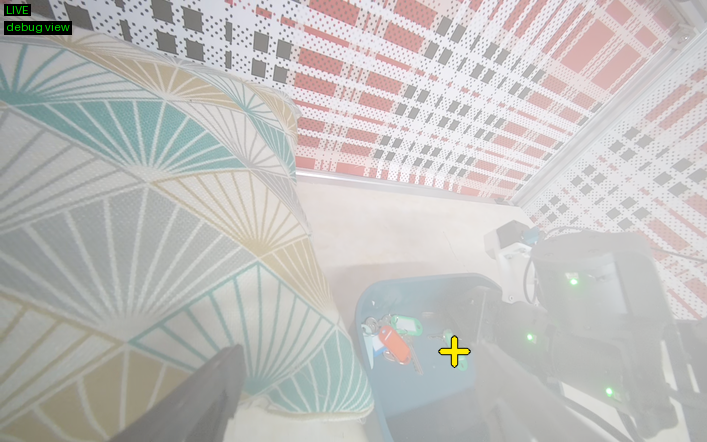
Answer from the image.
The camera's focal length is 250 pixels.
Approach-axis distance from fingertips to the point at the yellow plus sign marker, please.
160mm
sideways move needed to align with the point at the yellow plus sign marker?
right 130mm
